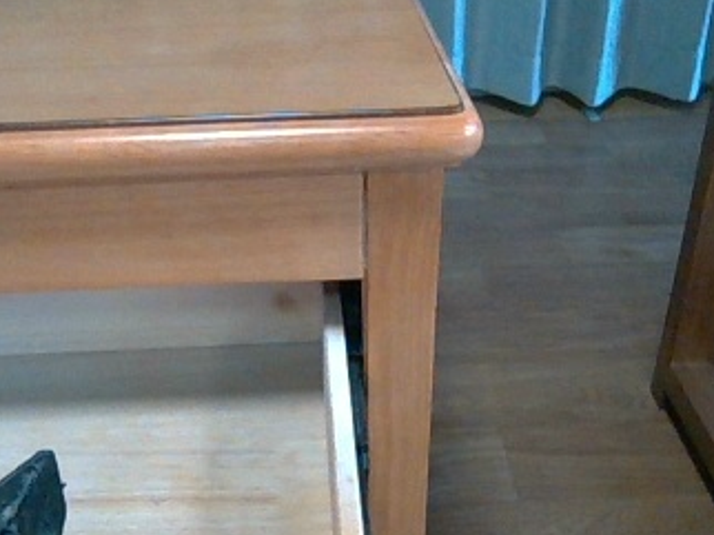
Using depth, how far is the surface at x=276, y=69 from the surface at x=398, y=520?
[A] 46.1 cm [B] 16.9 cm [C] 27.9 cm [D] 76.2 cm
[C]
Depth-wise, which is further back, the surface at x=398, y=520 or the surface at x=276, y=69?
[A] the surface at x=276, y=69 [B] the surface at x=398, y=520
[B]
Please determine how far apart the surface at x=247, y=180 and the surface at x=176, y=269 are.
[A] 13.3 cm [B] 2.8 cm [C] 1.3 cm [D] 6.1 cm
[D]
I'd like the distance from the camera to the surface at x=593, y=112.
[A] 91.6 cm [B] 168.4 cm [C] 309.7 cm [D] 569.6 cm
[B]
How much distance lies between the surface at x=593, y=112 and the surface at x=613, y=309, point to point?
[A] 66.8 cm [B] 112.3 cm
[A]
